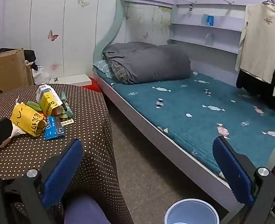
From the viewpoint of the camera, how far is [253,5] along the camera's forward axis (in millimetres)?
781

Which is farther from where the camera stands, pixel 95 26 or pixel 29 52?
pixel 95 26

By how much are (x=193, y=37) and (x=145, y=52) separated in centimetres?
80.2

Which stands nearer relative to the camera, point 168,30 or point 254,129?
point 254,129

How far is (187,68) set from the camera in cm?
168.2

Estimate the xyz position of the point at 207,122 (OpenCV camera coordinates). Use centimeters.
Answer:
(43.1, 7.4, 93.8)

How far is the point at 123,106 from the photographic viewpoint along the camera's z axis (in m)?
1.308

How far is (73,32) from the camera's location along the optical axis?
1571mm

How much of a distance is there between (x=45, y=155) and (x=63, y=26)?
1678 millimetres

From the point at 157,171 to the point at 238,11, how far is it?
1.762 m

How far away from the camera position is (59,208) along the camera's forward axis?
336mm

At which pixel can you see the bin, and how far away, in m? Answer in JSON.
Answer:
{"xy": [191, 223], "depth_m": 0.715}

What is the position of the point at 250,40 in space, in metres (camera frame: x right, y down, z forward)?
(0.835, -0.507, 0.902)

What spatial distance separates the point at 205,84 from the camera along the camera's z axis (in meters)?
1.591

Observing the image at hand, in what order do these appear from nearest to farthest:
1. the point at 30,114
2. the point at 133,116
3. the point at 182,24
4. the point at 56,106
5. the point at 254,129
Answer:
the point at 30,114, the point at 56,106, the point at 254,129, the point at 133,116, the point at 182,24

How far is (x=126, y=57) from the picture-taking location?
1486mm

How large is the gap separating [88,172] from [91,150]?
7.9 cm

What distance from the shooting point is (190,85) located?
1543 mm
